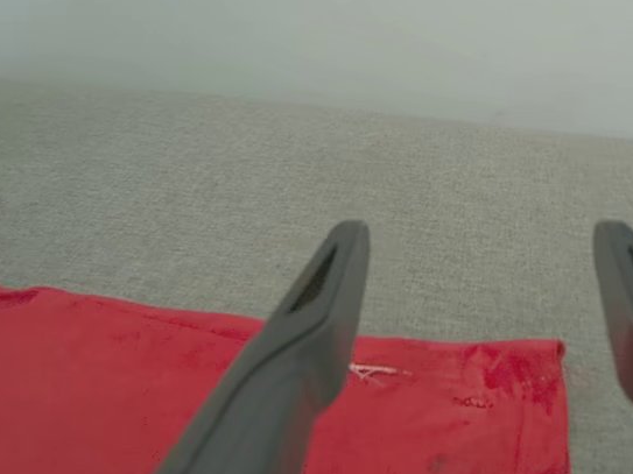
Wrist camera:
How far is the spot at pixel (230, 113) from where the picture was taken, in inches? about 16.7 in
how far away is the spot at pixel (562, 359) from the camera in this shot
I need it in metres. about 0.218 m
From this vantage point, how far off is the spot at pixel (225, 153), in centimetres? about 37.1 cm
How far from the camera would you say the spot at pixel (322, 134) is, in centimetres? about 38.7 cm
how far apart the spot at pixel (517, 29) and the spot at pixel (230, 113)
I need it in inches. about 11.3 in
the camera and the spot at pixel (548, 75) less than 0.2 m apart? no
